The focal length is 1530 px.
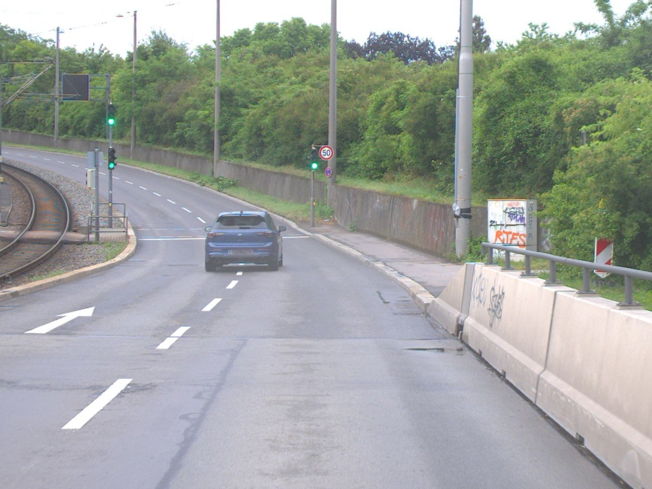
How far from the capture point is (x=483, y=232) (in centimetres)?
3798

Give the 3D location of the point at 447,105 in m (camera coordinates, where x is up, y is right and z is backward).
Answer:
(4.39, 3.85, -48.42)

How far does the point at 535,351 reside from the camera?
1303 cm

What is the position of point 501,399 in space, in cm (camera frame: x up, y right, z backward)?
(-125, 143, -1241)

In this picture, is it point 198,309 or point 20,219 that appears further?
point 20,219

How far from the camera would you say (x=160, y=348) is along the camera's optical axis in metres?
16.6

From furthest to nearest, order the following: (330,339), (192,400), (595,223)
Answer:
(595,223) → (330,339) → (192,400)

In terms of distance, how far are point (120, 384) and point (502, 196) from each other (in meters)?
28.7

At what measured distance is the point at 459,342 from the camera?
17.5 meters

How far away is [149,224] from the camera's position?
61.9 m

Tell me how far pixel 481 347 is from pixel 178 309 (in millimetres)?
6788

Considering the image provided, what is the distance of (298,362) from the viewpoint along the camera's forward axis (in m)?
15.3

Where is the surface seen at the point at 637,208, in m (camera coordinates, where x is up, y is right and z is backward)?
(0.58, 5.02, -24.53)

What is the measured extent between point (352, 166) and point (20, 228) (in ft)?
64.9

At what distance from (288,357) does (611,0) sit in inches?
1118

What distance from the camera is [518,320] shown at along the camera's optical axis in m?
14.4

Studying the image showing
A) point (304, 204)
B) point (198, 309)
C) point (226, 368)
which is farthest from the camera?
point (304, 204)

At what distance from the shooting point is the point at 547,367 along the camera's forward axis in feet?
40.2

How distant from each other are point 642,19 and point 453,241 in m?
8.17

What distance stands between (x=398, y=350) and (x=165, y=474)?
805 centimetres

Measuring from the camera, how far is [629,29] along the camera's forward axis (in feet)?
139

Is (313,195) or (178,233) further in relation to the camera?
(313,195)

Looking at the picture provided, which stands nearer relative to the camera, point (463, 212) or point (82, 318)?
point (82, 318)
